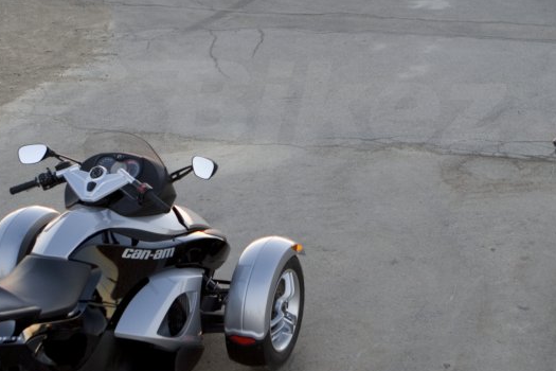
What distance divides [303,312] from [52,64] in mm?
7280

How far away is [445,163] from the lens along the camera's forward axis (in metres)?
7.90

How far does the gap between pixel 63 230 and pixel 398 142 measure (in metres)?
4.85

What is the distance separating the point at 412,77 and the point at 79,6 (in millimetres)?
6910

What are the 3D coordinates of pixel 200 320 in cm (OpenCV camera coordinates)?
(-39, 69, 472)

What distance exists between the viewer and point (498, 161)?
7.94 m

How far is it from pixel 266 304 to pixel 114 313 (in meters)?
0.76

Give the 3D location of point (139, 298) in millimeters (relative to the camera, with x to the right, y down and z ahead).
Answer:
(-650, 530, 4349)

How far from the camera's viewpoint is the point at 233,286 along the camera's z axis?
4.73m

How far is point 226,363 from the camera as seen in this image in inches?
199

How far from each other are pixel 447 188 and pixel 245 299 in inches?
125

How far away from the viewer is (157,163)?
462 cm

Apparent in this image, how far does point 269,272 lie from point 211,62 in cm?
712

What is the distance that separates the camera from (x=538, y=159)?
797cm

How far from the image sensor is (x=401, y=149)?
8.28 m

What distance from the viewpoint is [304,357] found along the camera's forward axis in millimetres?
5040

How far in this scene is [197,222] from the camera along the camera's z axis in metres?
4.86

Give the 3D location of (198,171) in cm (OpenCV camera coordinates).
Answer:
(-40, -7, 470)
